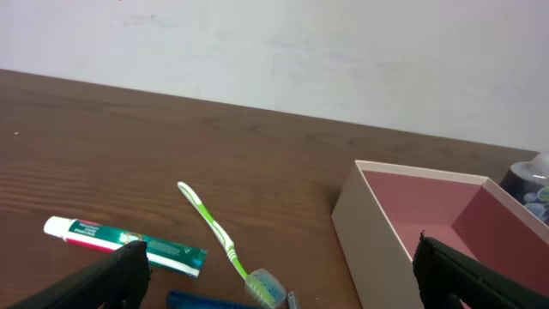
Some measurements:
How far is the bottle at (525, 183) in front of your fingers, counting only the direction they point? 24.9 centimetres
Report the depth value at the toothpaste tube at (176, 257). 25.9 centimetres
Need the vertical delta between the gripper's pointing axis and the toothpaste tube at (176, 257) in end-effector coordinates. 12.7 centimetres down
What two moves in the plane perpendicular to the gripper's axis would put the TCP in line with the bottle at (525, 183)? 33.8 centimetres right, 12.6 centimetres down
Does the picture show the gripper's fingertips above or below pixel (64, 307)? above
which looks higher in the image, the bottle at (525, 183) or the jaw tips the bottle at (525, 183)
